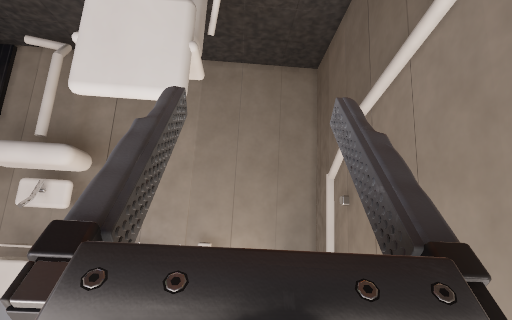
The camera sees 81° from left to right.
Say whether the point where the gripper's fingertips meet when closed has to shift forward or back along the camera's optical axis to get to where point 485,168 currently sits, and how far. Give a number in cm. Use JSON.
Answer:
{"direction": "forward", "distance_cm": 49.1}

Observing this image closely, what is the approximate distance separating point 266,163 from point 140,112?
0.987 m

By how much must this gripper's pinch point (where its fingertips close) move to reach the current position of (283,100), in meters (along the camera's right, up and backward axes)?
(0.205, 0.419, -2.088)

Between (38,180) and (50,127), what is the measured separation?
0.443 meters

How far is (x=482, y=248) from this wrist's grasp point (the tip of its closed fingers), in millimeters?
725

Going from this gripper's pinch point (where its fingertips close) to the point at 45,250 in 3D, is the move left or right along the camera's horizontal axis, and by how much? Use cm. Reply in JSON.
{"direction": "left", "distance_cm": 5.1}

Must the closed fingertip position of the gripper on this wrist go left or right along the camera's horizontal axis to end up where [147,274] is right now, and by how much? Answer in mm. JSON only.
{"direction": "left", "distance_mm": 23}

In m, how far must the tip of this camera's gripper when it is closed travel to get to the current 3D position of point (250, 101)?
2.111

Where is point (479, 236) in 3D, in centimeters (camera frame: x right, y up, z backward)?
(49.5, -16.9, -66.1)

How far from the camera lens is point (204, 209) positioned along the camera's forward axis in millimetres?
2046

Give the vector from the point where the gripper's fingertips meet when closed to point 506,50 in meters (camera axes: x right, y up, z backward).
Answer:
(0.520, 0.198, -0.457)

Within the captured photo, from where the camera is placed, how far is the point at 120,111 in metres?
2.163

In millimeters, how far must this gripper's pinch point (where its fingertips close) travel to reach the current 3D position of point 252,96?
2129

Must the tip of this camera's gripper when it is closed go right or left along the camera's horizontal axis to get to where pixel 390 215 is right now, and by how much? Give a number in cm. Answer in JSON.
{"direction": "right", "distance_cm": 4.0}

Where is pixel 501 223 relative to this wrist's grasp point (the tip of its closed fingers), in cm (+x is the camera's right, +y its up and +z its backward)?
(49.7, -15.9, -44.2)

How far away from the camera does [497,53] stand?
644 mm

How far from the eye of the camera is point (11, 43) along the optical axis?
86.95 inches

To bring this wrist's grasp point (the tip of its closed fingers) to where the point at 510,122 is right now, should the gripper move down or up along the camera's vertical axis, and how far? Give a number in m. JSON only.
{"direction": "up", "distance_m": 0.046}

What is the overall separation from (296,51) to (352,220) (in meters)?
1.280

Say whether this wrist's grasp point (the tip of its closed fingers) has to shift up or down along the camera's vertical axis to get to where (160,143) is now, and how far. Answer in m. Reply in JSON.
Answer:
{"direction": "down", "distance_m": 0.023}
